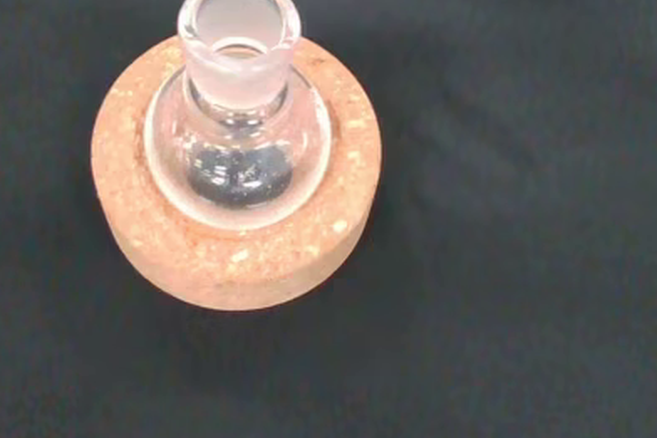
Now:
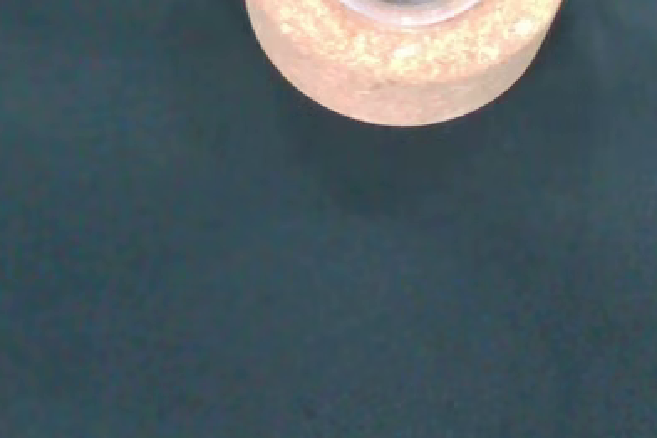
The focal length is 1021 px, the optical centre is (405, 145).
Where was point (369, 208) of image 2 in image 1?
[219, 387]
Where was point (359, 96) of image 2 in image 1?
[205, 292]
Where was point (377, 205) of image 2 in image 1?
[227, 383]
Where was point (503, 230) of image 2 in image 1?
[337, 396]
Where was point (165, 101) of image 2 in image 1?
[34, 305]
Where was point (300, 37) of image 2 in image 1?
[149, 250]
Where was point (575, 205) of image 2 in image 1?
[398, 367]
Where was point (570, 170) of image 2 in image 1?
[392, 336]
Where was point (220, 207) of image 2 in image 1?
[86, 397]
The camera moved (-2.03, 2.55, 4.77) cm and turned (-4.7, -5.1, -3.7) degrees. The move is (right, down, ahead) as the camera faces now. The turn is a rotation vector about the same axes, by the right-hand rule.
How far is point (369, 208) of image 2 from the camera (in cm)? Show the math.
In image 1: (219, 387)
Lens distortion: small
With the camera's turn undone = (219, 387) rotated by (4.7, 5.1, 3.7) degrees = (302, 288)
Disparity in y = 288 - 208 = 80 px
Pixels from centre = 288 - 145 = 143 px
Depth = (focal length × move down - pixels from centre × move ahead) / disparity = (1021 × 2.55 - 143 × 4.77) / 80 = (2603.55 - 682.11) / 80 = 1921.44 / 80 = 24.0 cm
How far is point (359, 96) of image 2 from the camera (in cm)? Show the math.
In image 1: (205, 292)
Lens distortion: small
With the camera's turn undone = (205, 292) rotated by (4.7, 5.1, 3.7) degrees = (293, 196)
Disparity in y = 196 - 96 = 100 px
Pixels from centre = 196 - 145 = 51 px
Depth = (focal length × move down - pixels from centre × move ahead) / disparity = (1021 × 2.55 - 51 × 4.77) / 100 = (2603.55 - 243.27) / 100 = 2360.28 / 100 = 23.6 cm
